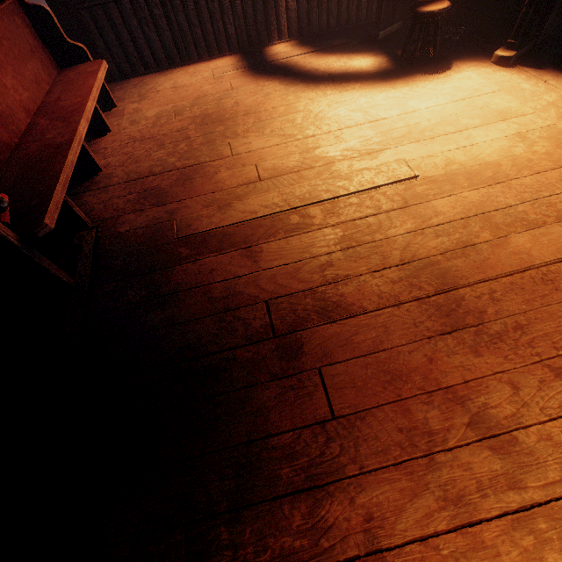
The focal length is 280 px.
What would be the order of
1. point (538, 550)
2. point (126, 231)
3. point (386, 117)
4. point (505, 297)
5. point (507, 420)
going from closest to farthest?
point (538, 550)
point (507, 420)
point (505, 297)
point (126, 231)
point (386, 117)

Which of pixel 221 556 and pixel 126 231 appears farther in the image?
pixel 126 231

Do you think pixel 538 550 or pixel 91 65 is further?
pixel 91 65

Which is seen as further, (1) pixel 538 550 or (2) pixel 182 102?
(2) pixel 182 102

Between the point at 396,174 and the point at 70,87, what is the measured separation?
3327 millimetres

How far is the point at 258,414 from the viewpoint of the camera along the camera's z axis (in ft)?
4.70

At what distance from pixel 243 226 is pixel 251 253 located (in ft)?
0.96

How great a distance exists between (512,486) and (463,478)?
19 centimetres

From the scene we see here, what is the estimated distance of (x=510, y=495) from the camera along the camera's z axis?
1147 mm

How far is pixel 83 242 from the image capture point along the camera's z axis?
2.28 m

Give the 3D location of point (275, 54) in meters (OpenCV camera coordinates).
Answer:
(-0.08, -3.28, 4.06)

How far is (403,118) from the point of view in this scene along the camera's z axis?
9.06 feet

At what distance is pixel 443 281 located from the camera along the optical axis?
5.61ft

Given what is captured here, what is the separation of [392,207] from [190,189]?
174 cm

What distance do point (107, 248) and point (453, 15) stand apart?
194 inches

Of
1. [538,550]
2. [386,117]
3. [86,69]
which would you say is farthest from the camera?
[86,69]

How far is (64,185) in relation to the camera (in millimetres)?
1934

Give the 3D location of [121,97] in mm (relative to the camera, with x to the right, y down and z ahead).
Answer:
(-2192, -2518, 3865)

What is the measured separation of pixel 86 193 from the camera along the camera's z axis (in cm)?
269

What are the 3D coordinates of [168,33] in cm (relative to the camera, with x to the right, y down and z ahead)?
(-158, -346, 393)

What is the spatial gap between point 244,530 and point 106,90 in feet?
15.1

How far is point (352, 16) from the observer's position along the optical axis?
424 cm

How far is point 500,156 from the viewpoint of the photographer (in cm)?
229
